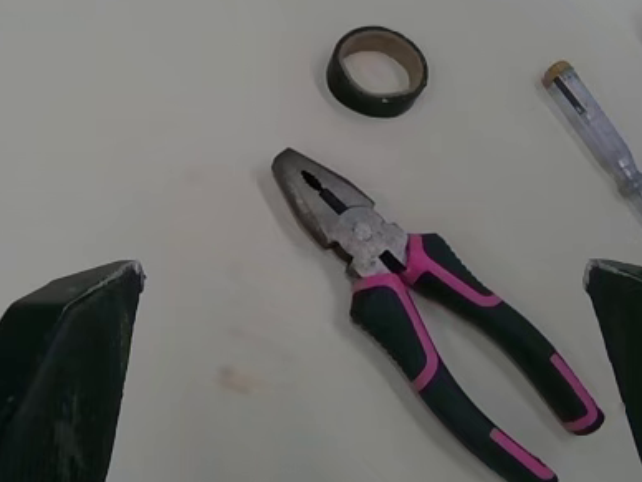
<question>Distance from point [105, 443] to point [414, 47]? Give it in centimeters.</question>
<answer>24.3 cm</answer>
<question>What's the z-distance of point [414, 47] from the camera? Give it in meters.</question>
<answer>0.288 m</answer>
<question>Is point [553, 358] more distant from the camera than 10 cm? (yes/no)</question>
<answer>yes</answer>
